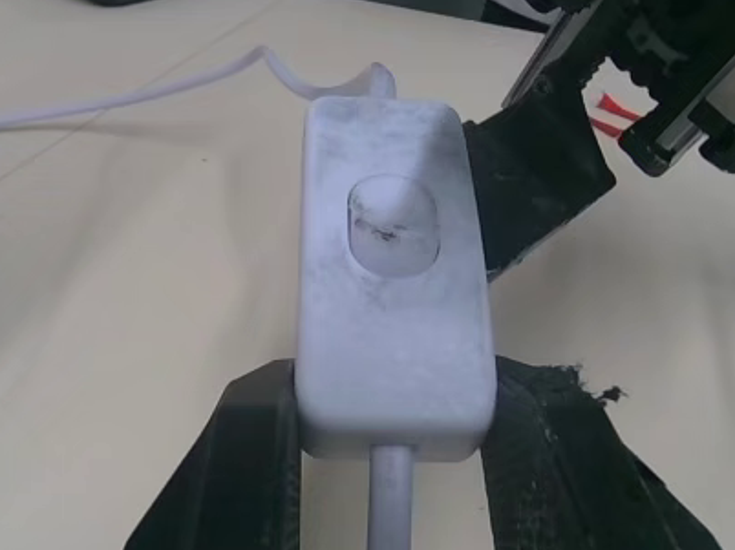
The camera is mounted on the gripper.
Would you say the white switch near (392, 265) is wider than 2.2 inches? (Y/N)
N
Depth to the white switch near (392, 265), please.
3.7 inches
